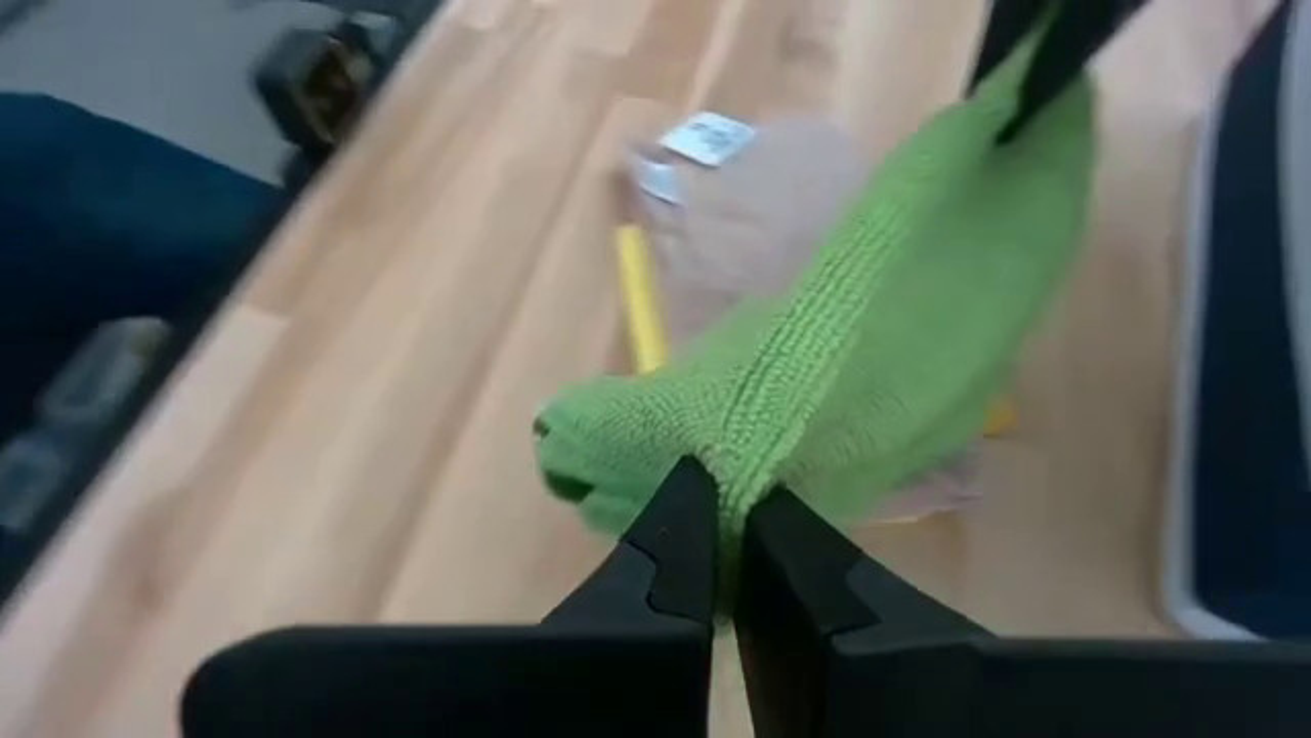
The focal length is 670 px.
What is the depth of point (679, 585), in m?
0.07
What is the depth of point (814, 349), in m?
0.11
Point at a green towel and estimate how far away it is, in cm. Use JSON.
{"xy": [816, 413], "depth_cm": 10.9}
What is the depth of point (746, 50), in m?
0.42
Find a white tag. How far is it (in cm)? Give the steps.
Position in the image: (711, 136)
Edges: (680, 126), (740, 151)
Size in pixels = sqrt((740 - 680)**2 + (151 - 126)**2) = 65 px
Actual size ~ 3.9 cm
Depth = focal length * actual size / size in pixels = 670 * 3.9 / 65 = 40.2 cm
